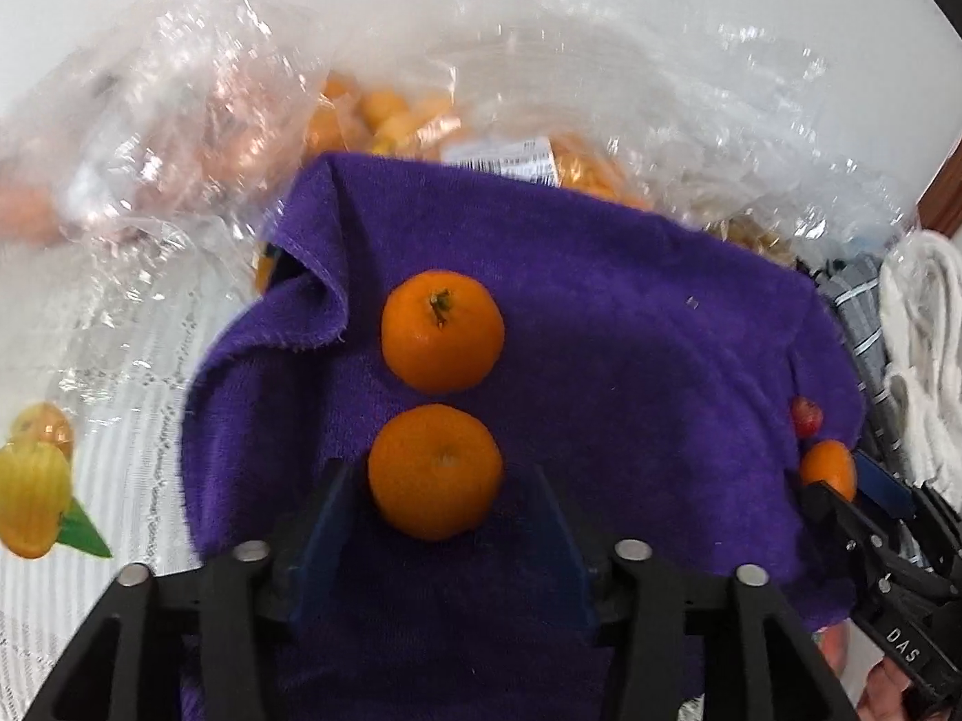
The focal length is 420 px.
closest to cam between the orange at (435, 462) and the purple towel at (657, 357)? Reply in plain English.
I'd say the orange.
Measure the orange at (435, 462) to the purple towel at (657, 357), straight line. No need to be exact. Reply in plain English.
Around 13 centimetres.
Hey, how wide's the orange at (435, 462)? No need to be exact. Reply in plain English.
4 centimetres wide.
